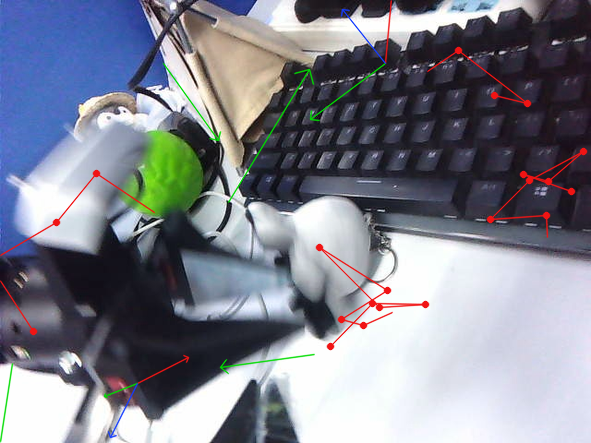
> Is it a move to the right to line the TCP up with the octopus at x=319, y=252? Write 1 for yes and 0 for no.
1
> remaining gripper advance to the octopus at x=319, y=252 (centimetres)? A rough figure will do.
13 centimeters
